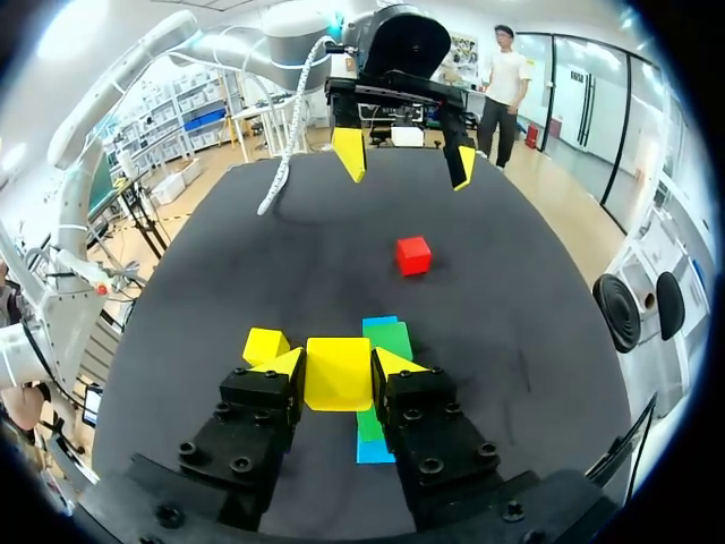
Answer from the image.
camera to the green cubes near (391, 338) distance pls 151 mm.
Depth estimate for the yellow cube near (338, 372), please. 97 mm.
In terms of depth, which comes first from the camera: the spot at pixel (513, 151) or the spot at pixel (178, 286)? The spot at pixel (178, 286).
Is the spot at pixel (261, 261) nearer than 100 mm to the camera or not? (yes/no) No.
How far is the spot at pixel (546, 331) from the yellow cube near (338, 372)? 244 mm.
